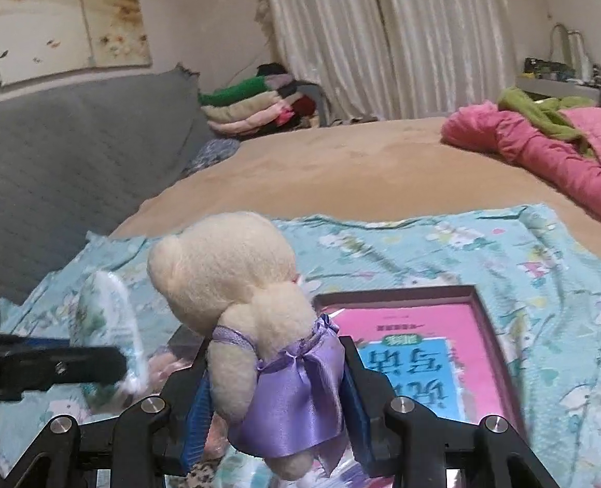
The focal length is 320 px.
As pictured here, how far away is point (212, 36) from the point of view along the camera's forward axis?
2417 mm

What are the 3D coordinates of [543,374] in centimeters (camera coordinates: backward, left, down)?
(-26.0, -27.5, 14.0)

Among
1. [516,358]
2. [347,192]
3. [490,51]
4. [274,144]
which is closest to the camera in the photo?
[516,358]

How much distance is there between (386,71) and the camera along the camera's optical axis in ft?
8.110

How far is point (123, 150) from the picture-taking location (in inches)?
43.52

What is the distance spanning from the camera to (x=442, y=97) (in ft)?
8.204

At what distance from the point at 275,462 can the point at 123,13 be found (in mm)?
2138

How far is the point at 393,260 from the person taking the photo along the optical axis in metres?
0.530

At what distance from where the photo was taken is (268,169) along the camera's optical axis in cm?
116.0

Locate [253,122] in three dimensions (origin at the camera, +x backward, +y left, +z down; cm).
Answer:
(-189.8, 28.7, -76.4)

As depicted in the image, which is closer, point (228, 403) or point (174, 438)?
point (174, 438)

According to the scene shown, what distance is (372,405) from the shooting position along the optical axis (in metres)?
0.079

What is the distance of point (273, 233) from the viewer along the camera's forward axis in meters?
0.116

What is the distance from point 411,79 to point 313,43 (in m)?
0.910

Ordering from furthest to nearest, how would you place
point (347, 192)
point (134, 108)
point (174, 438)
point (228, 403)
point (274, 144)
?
point (274, 144) → point (134, 108) → point (347, 192) → point (228, 403) → point (174, 438)

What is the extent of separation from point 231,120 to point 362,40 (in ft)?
4.799

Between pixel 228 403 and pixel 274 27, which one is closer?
pixel 228 403

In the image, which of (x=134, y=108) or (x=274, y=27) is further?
(x=274, y=27)

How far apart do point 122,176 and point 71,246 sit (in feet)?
1.280

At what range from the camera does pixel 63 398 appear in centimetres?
34.1

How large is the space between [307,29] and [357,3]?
51.0cm

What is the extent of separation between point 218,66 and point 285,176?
215.7 centimetres

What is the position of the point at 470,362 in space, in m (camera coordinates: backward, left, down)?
(-0.312, -0.197, 0.131)
